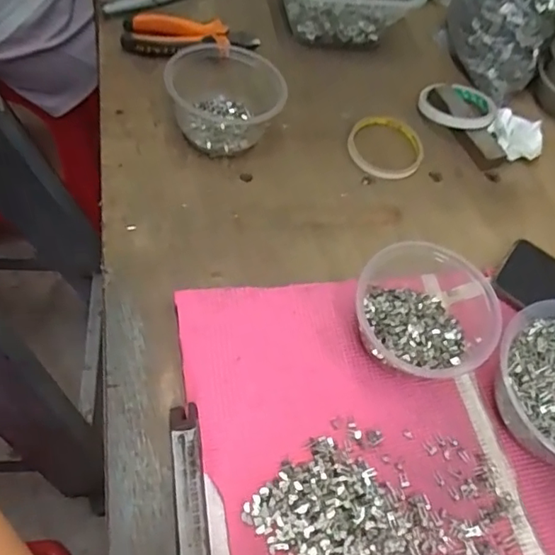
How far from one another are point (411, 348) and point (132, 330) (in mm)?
221

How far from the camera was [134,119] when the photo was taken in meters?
0.592

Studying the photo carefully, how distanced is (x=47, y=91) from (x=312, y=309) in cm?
72.5

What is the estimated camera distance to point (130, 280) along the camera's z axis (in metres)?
0.482

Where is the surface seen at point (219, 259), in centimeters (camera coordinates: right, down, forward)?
(-5.4, -1.7, 51.9)

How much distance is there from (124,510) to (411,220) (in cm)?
37.4

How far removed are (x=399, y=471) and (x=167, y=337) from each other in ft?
0.674

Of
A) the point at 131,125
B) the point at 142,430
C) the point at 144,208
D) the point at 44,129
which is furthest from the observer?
the point at 44,129

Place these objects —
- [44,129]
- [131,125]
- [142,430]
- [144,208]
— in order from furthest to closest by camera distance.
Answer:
[44,129]
[131,125]
[144,208]
[142,430]

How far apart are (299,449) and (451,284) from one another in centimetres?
21.4

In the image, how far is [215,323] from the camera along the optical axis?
0.449 meters

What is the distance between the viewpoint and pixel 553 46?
0.667m

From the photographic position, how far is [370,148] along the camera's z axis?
1.978 ft

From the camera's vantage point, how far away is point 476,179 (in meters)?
0.613

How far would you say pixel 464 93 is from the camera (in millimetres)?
670

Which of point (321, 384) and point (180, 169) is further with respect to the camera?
point (180, 169)

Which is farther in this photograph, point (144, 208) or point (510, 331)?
point (144, 208)

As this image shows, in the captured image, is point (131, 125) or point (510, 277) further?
point (131, 125)

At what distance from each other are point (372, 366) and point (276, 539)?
15.2 centimetres

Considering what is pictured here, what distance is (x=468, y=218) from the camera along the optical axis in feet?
1.913

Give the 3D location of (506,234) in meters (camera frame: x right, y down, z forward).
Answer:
(0.237, -0.044, 0.587)

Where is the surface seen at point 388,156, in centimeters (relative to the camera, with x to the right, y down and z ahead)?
(11.8, -13.0, 60.4)

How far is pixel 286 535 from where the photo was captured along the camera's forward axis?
381mm
